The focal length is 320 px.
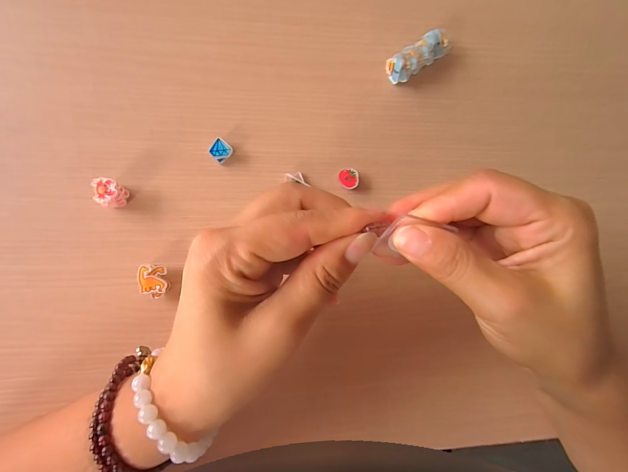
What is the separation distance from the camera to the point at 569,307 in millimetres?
130

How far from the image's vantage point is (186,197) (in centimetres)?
21.1

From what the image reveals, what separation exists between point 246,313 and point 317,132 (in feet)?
0.472

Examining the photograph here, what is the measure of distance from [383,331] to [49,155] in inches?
9.87

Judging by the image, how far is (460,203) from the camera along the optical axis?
0.136m

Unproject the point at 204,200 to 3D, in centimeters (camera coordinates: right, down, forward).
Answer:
(-7.2, -2.3, 21.2)

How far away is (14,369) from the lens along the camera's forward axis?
19.4cm

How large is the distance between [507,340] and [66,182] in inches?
10.25

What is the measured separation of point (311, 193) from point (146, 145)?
0.431ft

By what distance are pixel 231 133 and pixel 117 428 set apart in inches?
6.81

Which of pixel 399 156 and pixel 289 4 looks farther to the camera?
pixel 289 4

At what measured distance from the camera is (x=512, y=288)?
130 millimetres

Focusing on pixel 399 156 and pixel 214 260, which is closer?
pixel 214 260

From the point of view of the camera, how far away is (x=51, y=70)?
8.34 inches

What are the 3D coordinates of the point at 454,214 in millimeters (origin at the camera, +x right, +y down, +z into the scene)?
(61, -9, 139)

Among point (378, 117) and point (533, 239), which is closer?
point (533, 239)

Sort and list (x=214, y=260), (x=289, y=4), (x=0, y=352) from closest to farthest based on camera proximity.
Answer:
(x=214, y=260), (x=0, y=352), (x=289, y=4)

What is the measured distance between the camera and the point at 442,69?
0.237 m

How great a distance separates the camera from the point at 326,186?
219 mm

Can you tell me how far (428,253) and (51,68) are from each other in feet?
0.859

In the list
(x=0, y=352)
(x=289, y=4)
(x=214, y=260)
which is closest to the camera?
(x=214, y=260)

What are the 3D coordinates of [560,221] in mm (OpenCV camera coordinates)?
(98, -6, 129)

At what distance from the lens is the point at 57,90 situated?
0.209 m
